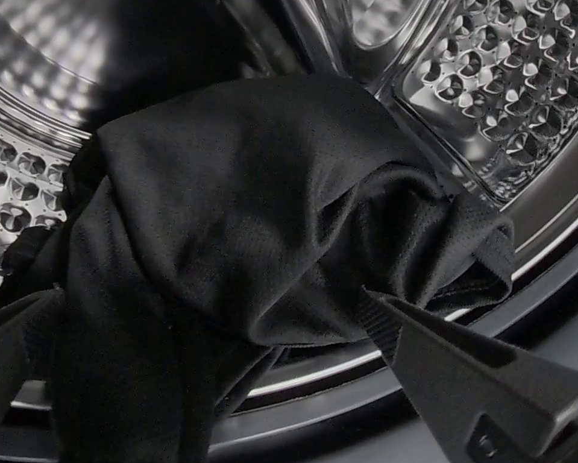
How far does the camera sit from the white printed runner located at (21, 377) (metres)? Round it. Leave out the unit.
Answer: not in this picture
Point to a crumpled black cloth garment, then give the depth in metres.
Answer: (229, 222), 0.12 m
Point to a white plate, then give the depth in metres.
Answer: no white plate visible
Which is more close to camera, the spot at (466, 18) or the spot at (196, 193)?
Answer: spot at (196, 193)
